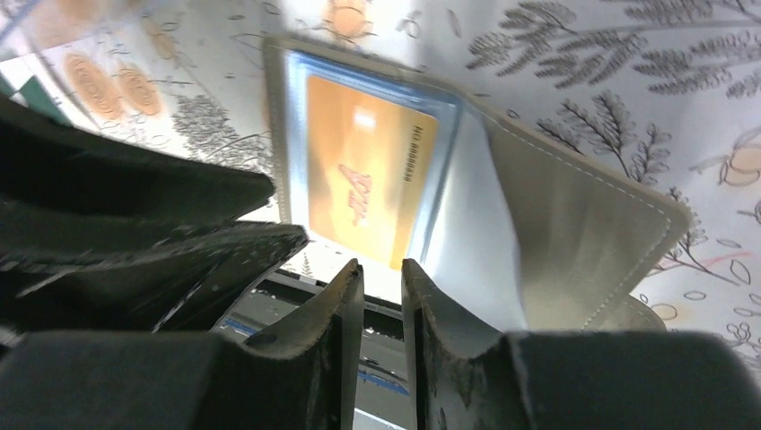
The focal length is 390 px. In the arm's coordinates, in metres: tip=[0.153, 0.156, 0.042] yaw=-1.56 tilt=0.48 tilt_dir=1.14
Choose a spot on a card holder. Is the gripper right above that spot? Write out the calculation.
Card holder: pixel (537, 236)
Where the gripper would land: (416, 215)
Gap right in the picture ≈ 0.051 m
Gap up in the picture ≈ 0.003 m
Picture right, in the arm's axes = (cos(yaw), sin(yaw)) = (cos(-1.56), sin(-1.56)) = (0.011, -1.000)
Picture up, in the arm's axes = (-sin(yaw), cos(yaw)) = (1.000, 0.011)
Move = gap right · picture right + gap up · picture up = 0.051 · (0.011, -1.000) + 0.003 · (1.000, 0.011) = (0.004, -0.051) m
New position = tip + move = (0.153, 0.156) + (0.004, -0.051) = (0.157, 0.105) m
Length of the move = √(0.004² + (-0.051)²) = 0.051 m
Lined up (within 0.02 m)? 0.051 ≥ 0.02, so no
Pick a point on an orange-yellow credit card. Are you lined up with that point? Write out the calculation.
Orange-yellow credit card: pixel (371, 136)
Where the gripper would land: (416, 215)
Gap right in the picture ≈ -0.022 m
Gap up in the picture ≈ 0.035 m
Picture right, in the arm's axes = (cos(yaw), sin(yaw)) = (cos(-1.56), sin(-1.56)) = (0.011, -1.000)
Picture up, in the arm's axes = (-sin(yaw), cos(yaw)) = (1.000, 0.011)
Move = gap right · picture right + gap up · picture up = -0.022 · (0.011, -1.000) + 0.035 · (1.000, 0.011) = (0.035, 0.022) m
New position = tip + move = (0.153, 0.156) + (0.035, 0.022) = (0.188, 0.178) m
Length of the move = √(0.035² + 0.022²) = 0.041 m
Lined up (within 0.02 m)? 0.041 ≥ 0.02, so no
